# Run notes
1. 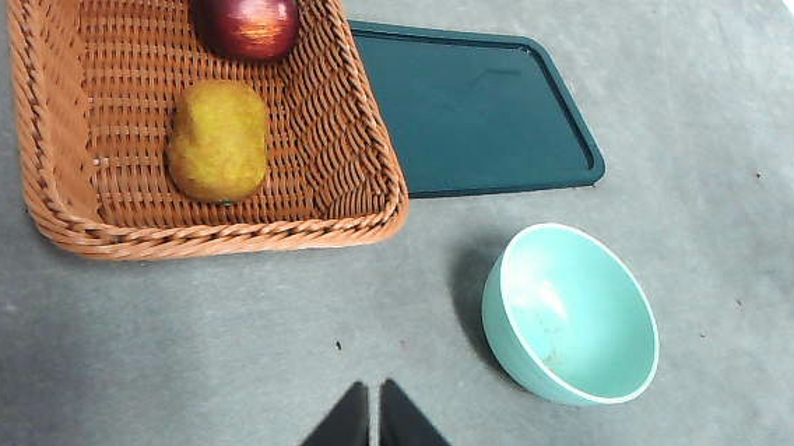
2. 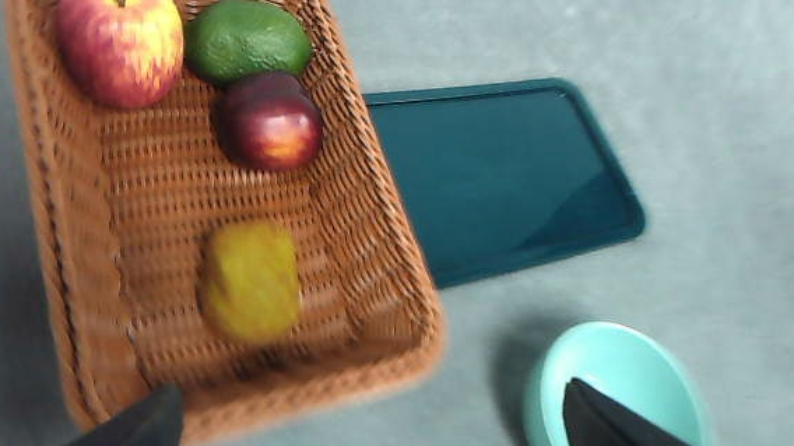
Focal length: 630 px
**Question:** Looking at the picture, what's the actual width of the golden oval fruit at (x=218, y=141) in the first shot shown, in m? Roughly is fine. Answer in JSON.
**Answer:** {"estimate_m": 0.05}

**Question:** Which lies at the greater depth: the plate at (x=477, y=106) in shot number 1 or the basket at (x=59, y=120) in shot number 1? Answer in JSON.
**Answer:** {"estimate": "plate"}

